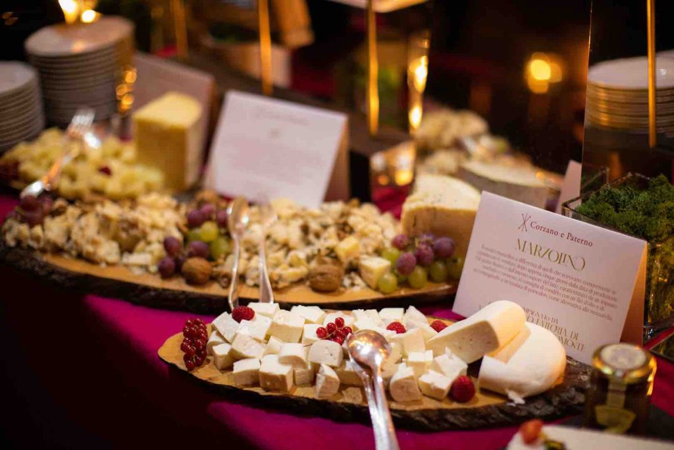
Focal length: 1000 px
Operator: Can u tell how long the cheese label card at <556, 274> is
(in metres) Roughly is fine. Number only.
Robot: 0.2
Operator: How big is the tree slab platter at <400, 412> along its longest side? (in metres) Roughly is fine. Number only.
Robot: 0.4
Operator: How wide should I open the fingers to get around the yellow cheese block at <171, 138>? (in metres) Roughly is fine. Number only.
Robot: 0.1
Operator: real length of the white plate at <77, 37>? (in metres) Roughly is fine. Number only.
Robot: 0.2
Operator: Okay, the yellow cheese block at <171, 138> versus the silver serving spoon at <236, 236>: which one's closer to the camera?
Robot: silver serving spoon
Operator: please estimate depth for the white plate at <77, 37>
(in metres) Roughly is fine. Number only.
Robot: 1.7
